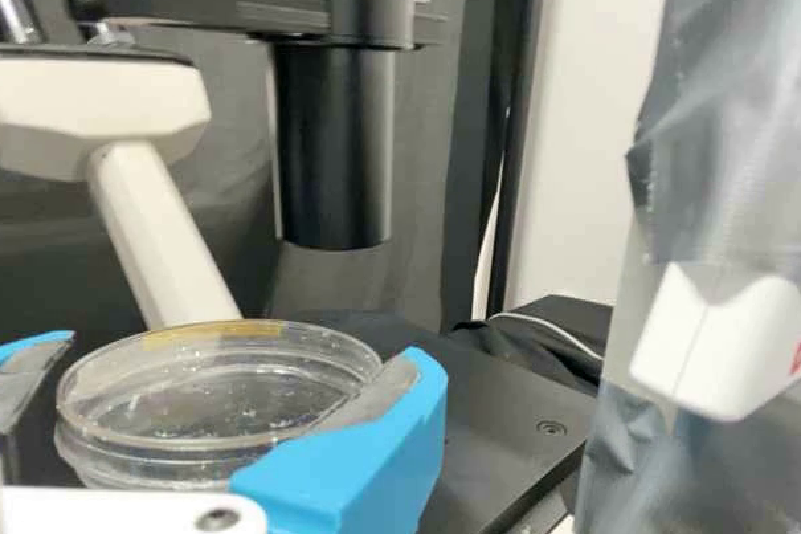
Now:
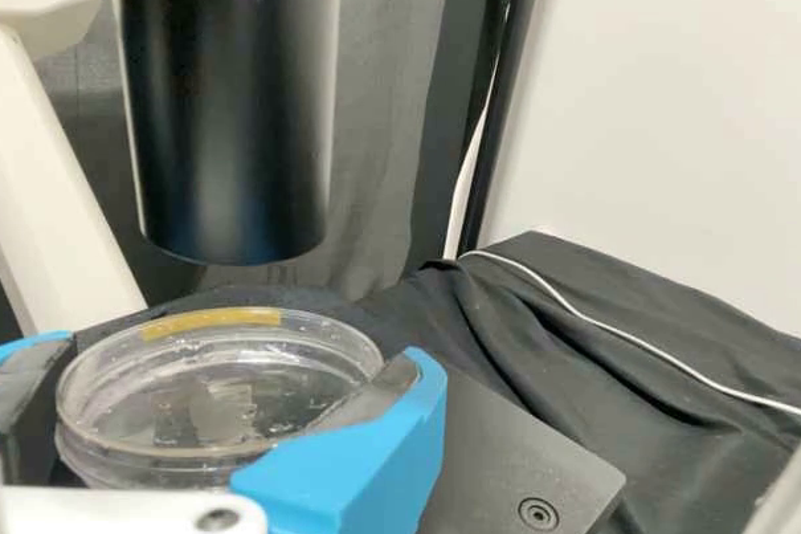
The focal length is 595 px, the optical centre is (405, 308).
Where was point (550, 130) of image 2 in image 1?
[557, 204]
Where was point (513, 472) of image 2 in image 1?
[528, 404]
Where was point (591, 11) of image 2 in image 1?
[579, 102]
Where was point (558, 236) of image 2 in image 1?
[576, 296]
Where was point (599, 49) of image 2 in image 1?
[590, 132]
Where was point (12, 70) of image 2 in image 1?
[157, 167]
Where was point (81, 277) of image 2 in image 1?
[207, 304]
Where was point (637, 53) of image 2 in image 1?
[624, 131]
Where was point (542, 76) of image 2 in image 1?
[544, 159]
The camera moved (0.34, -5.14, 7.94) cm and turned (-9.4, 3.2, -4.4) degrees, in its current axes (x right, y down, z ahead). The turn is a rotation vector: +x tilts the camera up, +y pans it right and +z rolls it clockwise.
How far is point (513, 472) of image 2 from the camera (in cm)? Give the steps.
Same point in image 1: (528, 404)
Lens distortion: small
Corrected for the turn = (528, 404) rotated by (9.4, -3.2, 4.4) degrees = (488, 313)
Shift in y = 313 − 472 = -159 px
Pixels from centre = 313 − 308 = 5 px
Depth = (focal length × move down − pixels from centre × move ahead) / shift = (595 × (-5.14) − 5 × 7.94) / (-159) = (-3058.3 − 39.7) / (-159) = -3098 / (-159) = 19.5 cm
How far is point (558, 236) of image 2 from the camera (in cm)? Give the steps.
Same point in image 1: (576, 296)
Lens distortion: small
Corrected for the turn = (576, 296) rotated by (9.4, -3.2, 4.4) degrees = (547, 210)
Shift in y = 210 − 236 = -26 px
Pixels from centre = 210 − 308 = -98 px
Depth = (focal length × move down − pixels from centre × move ahead) / shift = (595 × (-5.14) − (-98) × 7.94) / (-26) = (-3058.3 − (-778.12)) / (-26) = -2280.18 / (-26) = 87.7 cm
